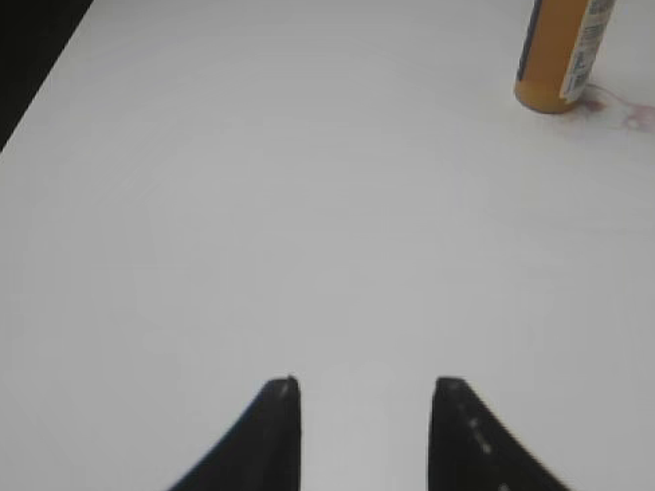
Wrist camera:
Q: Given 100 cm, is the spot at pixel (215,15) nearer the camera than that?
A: yes
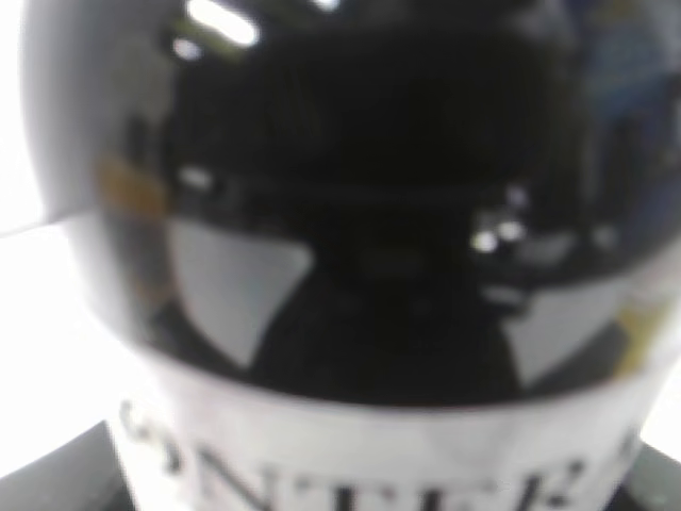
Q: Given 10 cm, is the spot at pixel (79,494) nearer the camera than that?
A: yes
